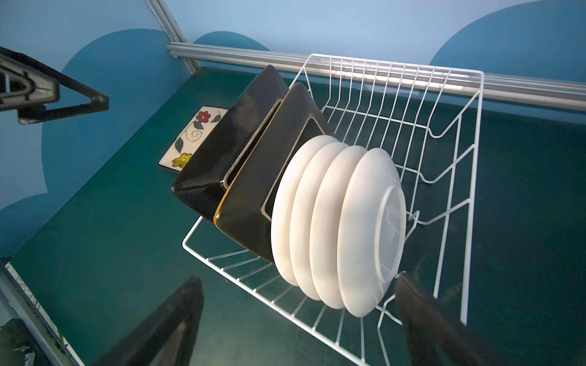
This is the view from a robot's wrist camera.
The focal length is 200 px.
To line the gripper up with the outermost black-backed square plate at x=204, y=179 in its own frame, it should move 98 millimeters left and 27 millimeters down.
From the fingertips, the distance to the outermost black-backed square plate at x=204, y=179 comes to 170 millimeters.
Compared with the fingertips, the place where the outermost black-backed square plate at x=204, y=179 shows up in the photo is higher.
